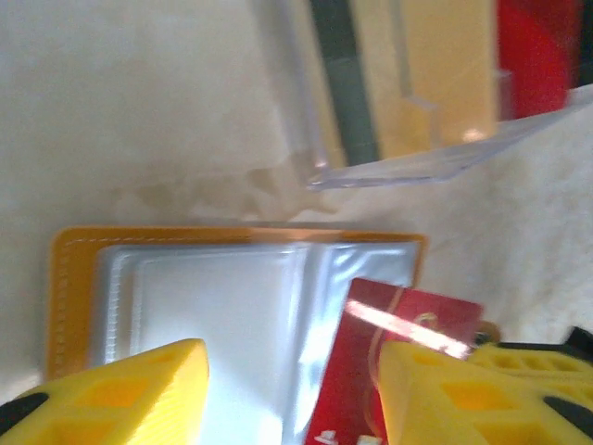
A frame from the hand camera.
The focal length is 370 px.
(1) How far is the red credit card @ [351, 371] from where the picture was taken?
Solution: 14.7 centimeters
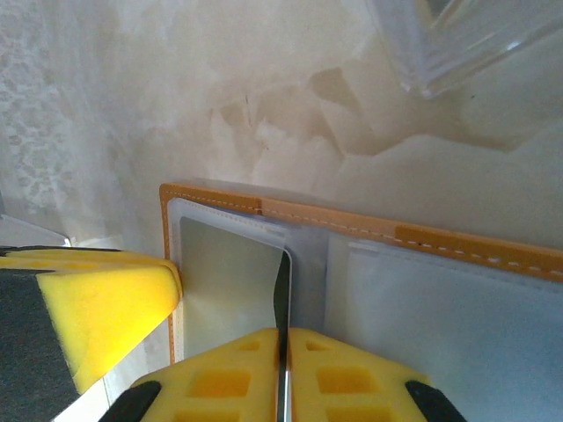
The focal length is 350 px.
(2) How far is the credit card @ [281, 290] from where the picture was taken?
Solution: 10.3 centimeters
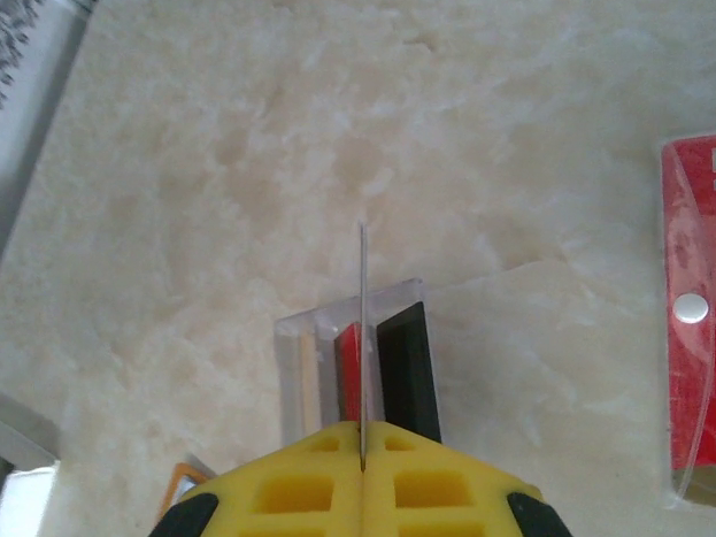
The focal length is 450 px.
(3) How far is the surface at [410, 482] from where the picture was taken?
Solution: 7.0 centimeters
